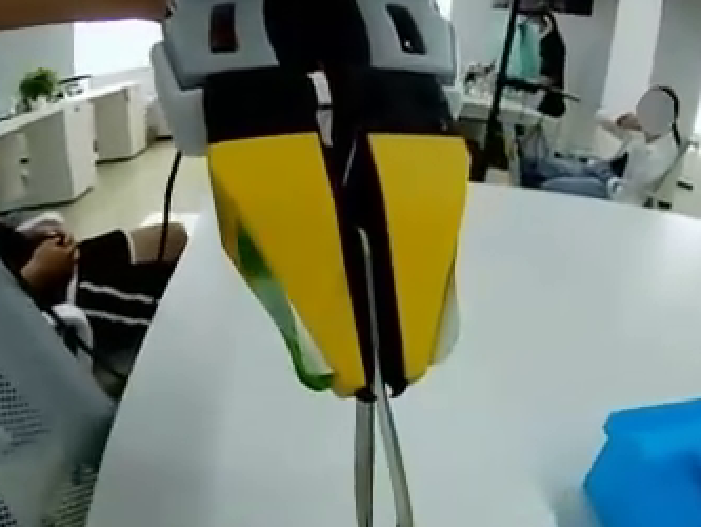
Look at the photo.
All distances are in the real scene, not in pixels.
<question>How far is pixel (594,260) to pixel (194,511)?</question>
<answer>About 507 millimetres.</answer>
<question>What's the depth of pixel (144,418) in this frame?</question>
<answer>Depth: 247 millimetres.</answer>
<question>Compute the depth of pixel (529,216) in camera coordinates.</question>
<answer>About 603 millimetres from the camera.</answer>
<question>How far is pixel (194,511) from me, looking through this camera?</question>
<answer>Roughly 193 millimetres from the viewpoint.</answer>
<question>Estimate how far from the lens pixel (144,403) is.</question>
<answer>258 millimetres, roughly.</answer>
<question>So how far away from us is pixel (476,361) in this picture?</question>
<answer>About 311 millimetres from the camera.</answer>
<question>Is pixel (594,260) in front of pixel (666,81), as seen from the camera? Answer yes or no.</question>
<answer>yes</answer>
